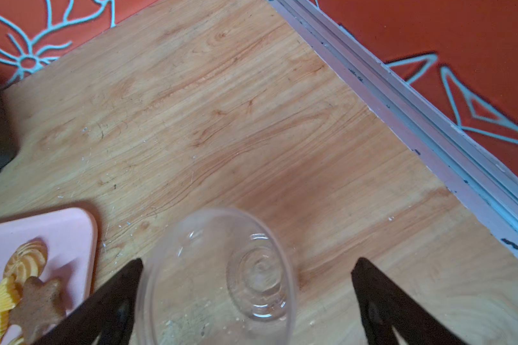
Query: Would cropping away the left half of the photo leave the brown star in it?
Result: No
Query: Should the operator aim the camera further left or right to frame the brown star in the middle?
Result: Left
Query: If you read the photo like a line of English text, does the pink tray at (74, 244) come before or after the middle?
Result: Before
